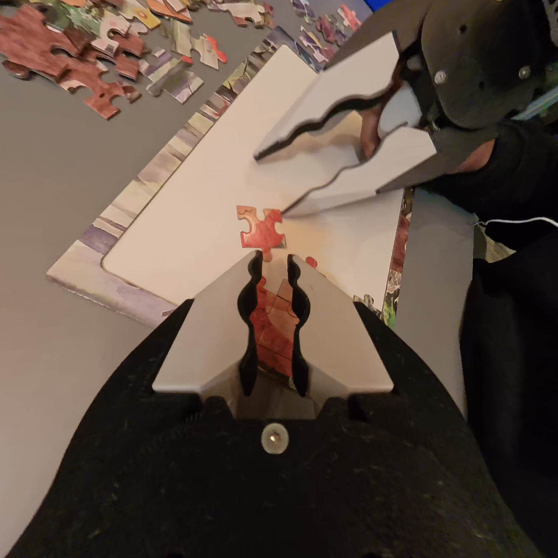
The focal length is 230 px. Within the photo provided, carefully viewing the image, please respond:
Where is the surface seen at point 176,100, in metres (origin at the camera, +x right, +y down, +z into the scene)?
(-0.070, -0.122, 0.159)

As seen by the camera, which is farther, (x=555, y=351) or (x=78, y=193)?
(x=555, y=351)

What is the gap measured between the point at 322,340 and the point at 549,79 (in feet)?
14.641

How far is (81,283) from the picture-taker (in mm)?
111

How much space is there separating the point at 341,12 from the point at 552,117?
11.986 feet

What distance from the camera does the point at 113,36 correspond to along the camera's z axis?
0.471 ft

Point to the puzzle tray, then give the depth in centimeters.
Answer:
[193,211], 14.5 centimeters

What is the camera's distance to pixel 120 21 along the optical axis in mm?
145

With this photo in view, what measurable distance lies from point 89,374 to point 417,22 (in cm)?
24.6

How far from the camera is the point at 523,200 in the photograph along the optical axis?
0.913 ft

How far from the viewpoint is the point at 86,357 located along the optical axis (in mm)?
105

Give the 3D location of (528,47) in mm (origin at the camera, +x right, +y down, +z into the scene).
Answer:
(131, -121, 123)

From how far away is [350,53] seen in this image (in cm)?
13.6

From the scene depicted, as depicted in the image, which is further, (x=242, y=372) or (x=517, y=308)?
(x=517, y=308)

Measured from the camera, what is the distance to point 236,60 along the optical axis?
0.639ft

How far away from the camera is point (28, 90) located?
121mm

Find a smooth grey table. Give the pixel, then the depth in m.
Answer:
[60, 151], 0.120 m

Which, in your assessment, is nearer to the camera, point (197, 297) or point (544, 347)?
point (197, 297)

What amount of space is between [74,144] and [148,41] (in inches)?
3.94
